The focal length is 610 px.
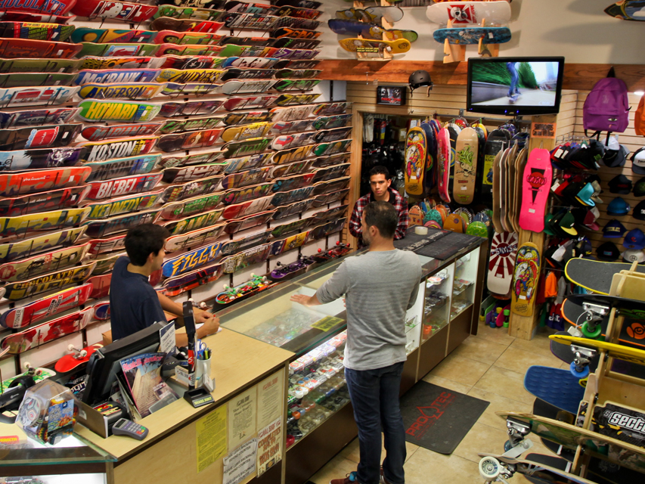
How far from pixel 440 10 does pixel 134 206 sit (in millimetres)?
3981

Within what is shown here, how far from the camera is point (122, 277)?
338cm

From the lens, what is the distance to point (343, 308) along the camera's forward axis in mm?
4668

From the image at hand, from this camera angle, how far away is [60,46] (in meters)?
4.54

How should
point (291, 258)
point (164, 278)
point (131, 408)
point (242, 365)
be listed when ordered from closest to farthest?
point (131, 408), point (242, 365), point (164, 278), point (291, 258)

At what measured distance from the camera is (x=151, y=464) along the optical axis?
2.77 metres

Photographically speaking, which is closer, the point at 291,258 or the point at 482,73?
the point at 482,73

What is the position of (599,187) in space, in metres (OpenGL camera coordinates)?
(2.94, 0.61, -7.05)

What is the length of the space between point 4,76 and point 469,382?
469cm

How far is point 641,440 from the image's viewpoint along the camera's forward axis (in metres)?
3.16

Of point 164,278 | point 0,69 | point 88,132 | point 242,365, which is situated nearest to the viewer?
point 242,365

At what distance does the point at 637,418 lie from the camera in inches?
127

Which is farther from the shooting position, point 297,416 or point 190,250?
point 190,250

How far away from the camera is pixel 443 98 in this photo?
7808 millimetres

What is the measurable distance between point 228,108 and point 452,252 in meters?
2.86

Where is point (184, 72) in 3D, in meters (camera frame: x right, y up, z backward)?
(-1.37, 1.66, -5.84)

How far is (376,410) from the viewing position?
392 centimetres

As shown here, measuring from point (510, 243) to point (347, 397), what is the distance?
316 cm

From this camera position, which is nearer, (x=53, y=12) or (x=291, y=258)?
(x=53, y=12)

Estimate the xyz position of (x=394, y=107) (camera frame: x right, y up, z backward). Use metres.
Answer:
(0.92, 1.82, -8.32)

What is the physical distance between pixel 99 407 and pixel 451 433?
3097 mm

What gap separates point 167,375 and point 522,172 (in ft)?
15.2

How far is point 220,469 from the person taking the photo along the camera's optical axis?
3.26m
